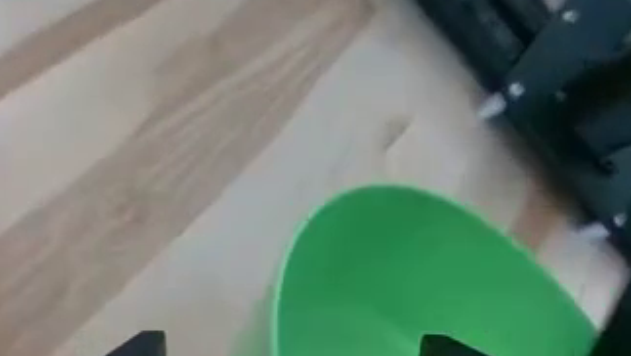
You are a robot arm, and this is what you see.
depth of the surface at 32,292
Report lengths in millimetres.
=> Roughly 223 mm from the viewpoint.
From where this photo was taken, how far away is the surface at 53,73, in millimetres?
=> I'd estimate 264 mm.
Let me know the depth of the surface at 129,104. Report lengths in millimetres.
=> Depth: 279 mm.
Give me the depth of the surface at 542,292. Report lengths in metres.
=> It's about 0.190 m away.
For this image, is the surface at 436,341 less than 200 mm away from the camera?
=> Yes.
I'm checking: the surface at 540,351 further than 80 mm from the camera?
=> Yes.
